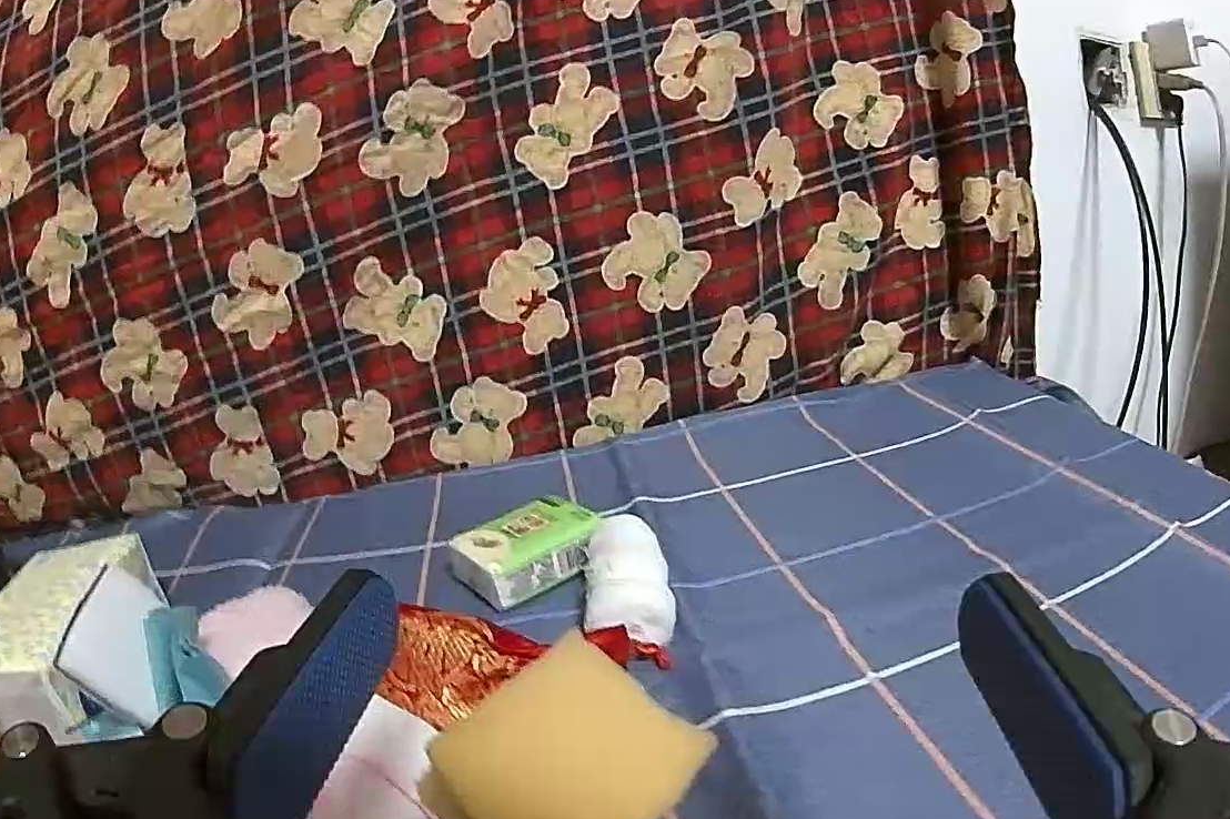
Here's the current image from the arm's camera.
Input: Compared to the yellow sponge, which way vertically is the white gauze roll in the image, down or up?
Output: up
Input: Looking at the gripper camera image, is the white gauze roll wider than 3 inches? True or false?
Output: false
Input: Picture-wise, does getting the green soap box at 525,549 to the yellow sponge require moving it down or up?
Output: down
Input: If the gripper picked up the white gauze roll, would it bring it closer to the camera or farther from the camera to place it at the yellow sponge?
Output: closer
